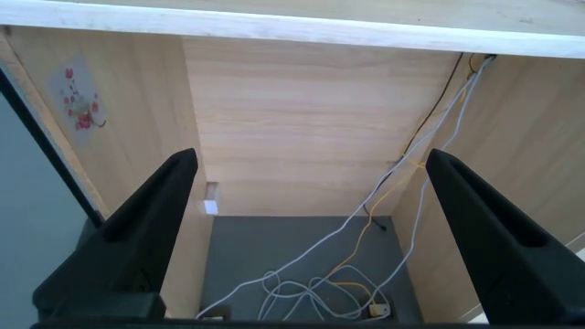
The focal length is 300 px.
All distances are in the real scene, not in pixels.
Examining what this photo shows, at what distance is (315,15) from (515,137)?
679mm

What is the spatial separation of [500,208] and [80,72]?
370 mm

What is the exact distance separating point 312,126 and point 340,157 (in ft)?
0.542

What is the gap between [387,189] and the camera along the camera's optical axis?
1.140m

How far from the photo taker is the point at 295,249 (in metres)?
1.140

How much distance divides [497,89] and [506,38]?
631mm

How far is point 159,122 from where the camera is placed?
56.0cm

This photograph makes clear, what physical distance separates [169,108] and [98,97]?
0.282 meters

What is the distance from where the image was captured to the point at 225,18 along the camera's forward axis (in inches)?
7.67

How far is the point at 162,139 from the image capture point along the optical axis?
1.875ft

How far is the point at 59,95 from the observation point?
278 millimetres

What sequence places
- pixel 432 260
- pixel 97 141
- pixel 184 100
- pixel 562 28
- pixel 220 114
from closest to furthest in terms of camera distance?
pixel 562 28, pixel 97 141, pixel 184 100, pixel 220 114, pixel 432 260

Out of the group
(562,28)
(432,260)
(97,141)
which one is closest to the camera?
(562,28)

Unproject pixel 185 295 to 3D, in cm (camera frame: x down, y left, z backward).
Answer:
(32.9, 29.1, -82.4)

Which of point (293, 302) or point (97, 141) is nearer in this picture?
point (97, 141)

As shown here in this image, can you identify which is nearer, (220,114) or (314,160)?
(220,114)

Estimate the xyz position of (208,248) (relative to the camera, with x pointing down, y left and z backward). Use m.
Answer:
(0.272, 0.305, -1.105)

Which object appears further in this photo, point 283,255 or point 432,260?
point 283,255

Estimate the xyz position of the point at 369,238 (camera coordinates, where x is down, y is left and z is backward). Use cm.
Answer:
(25.6, -29.0, -118.6)

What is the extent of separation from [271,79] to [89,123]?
53.4 cm

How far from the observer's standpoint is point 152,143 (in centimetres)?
51.9

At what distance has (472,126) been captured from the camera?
2.662 feet

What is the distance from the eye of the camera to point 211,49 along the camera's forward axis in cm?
72.8
